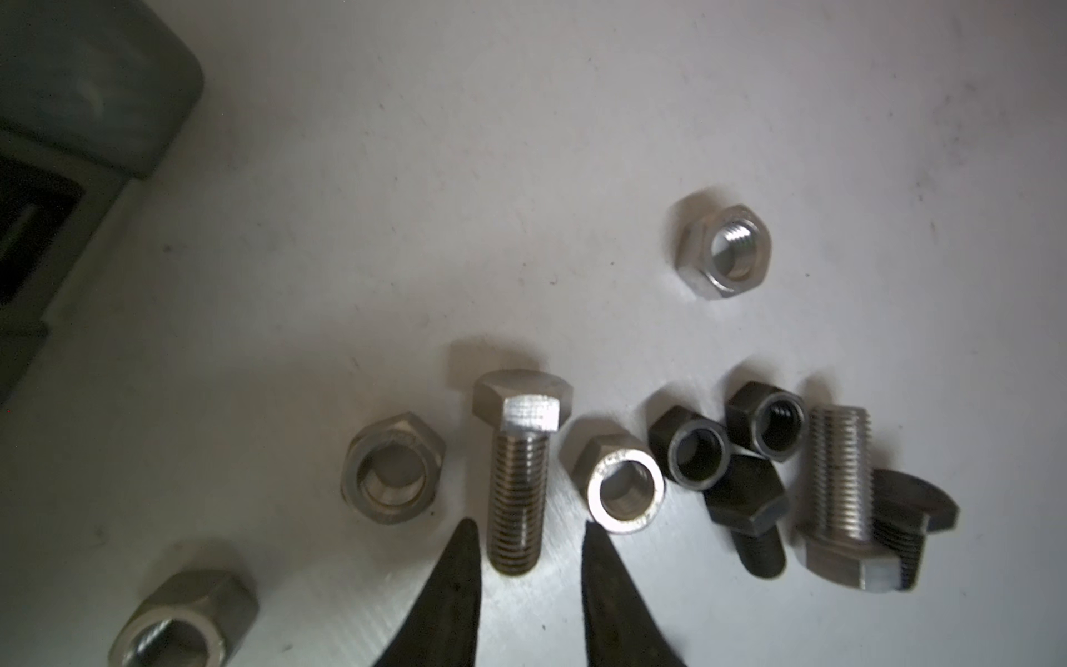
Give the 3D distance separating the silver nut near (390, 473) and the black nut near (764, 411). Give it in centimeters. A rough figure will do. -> 11 cm
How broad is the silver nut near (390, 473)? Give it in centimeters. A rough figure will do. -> 2 cm
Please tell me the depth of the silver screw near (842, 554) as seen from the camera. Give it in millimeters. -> 111 mm
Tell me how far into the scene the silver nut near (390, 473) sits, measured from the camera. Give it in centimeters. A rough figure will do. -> 10 cm
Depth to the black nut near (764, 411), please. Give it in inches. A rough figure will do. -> 5 in
